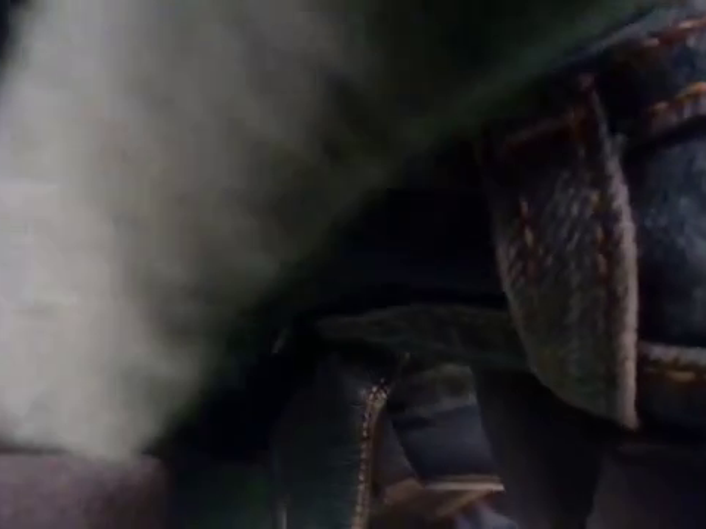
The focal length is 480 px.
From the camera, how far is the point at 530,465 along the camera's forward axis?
3.26 inches

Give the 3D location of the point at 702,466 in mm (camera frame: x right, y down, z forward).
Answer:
(35, 20, 46)

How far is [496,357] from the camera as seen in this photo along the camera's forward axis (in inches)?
3.06

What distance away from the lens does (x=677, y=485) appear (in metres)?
0.049

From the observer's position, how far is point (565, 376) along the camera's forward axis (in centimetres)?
6.3

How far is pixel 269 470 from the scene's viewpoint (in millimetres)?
59

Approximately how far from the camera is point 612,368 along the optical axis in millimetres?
58

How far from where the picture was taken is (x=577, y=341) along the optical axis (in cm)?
6.0

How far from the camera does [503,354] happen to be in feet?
0.252

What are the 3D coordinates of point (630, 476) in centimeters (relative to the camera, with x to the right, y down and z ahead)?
(3.4, 2.6, 5.6)

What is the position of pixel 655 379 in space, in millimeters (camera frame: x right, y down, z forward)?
(37, 14, 57)

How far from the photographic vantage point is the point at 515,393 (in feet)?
0.276
